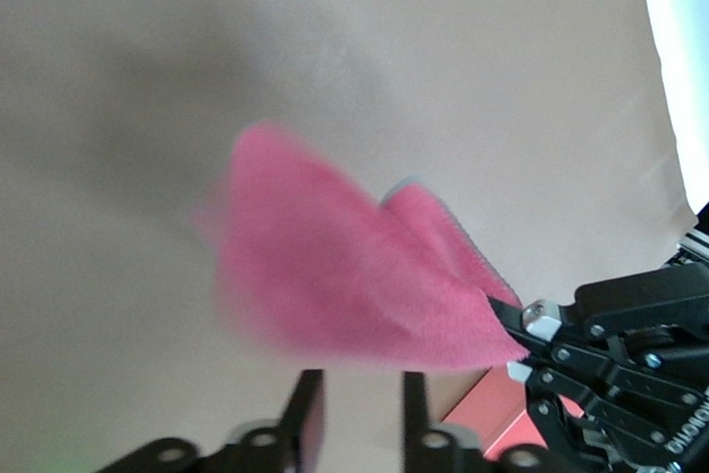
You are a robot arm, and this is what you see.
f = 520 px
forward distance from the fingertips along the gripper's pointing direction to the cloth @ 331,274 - 7.9 cm
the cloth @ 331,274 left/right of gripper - Left
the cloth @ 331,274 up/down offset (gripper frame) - 3.3 cm up
